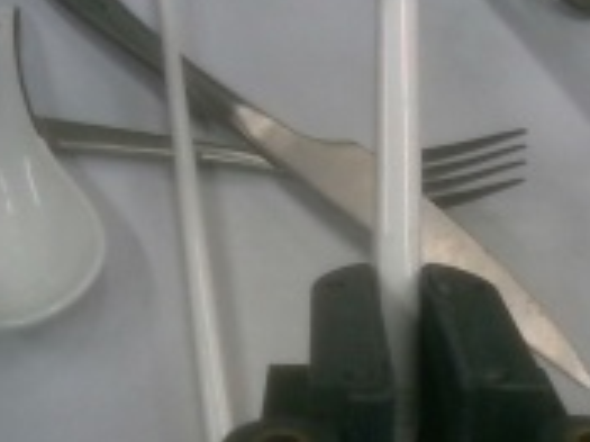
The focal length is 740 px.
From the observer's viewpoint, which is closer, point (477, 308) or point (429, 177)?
point (477, 308)

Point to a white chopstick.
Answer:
[396, 72]

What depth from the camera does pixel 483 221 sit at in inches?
8.51

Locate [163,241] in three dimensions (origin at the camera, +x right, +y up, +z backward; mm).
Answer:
(-38, -6, -218)

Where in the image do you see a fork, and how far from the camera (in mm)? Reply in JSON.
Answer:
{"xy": [463, 163], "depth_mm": 221}

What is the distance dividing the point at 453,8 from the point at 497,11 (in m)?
0.015

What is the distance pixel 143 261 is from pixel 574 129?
0.140 m

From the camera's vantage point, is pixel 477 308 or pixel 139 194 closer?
pixel 477 308

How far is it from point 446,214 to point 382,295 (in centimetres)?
12.1

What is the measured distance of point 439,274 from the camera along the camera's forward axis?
92 mm

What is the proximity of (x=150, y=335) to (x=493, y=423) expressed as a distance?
0.148 metres

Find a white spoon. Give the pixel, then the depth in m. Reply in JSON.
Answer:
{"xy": [15, 237], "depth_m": 0.206}

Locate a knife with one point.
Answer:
[362,180]

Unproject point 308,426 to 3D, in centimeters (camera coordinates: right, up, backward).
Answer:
(0.1, -1.9, -6.7)

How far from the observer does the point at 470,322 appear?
0.079 meters

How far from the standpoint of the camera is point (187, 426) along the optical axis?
18.9cm

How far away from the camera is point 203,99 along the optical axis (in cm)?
23.8

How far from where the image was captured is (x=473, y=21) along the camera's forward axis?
0.843 feet

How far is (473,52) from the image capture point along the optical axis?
250mm

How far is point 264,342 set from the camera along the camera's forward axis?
7.86 inches

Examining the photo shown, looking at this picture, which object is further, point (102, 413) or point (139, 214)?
point (139, 214)
